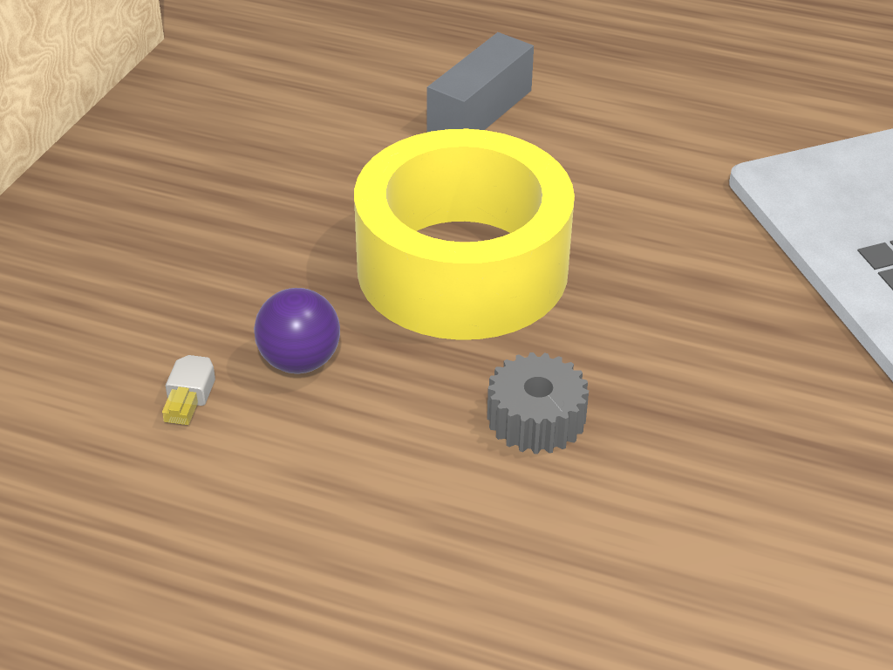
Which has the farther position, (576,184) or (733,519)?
(576,184)

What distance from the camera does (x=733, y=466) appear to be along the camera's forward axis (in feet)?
2.173

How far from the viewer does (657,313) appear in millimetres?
736

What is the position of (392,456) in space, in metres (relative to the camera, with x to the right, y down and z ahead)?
(-0.024, 0.054, 0.665)

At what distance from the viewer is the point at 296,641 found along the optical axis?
1.942 feet

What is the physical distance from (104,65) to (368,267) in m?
0.243

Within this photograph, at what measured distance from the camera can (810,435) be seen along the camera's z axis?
0.676m

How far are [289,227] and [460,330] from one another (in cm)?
12.4

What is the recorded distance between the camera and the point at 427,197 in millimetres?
772

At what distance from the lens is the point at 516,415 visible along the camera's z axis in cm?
65.8

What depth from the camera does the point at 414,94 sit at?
2.870 feet

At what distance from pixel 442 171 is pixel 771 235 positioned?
174mm

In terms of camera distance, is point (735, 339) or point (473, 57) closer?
point (735, 339)

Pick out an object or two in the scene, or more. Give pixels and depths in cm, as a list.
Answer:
- block (481, 85): 82.5 cm
- gear (537, 402): 66.3 cm

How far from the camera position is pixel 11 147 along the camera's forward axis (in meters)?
0.799

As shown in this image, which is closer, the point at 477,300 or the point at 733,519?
the point at 733,519

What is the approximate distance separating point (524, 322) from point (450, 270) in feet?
0.179

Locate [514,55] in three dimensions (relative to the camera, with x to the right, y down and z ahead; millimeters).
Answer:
(38, -158, 848)
